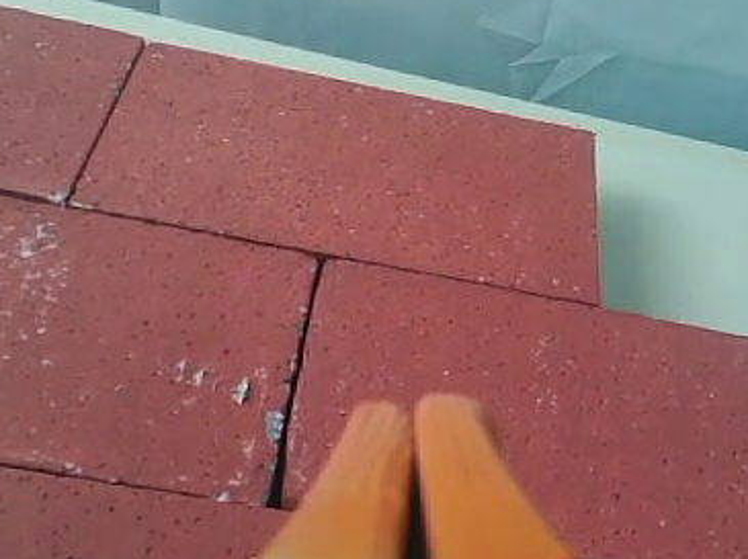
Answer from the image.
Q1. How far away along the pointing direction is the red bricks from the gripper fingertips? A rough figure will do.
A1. 356 millimetres

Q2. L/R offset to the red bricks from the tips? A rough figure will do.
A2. left 14 millimetres

